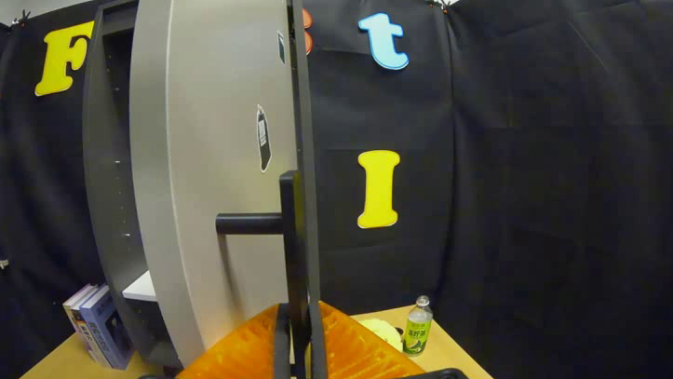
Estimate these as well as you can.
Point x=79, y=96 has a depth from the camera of 59.8 cm.
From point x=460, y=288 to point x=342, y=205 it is 53.6 cm.
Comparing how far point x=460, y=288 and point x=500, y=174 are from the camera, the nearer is point x=500, y=174.
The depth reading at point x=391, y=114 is 85.9 cm.
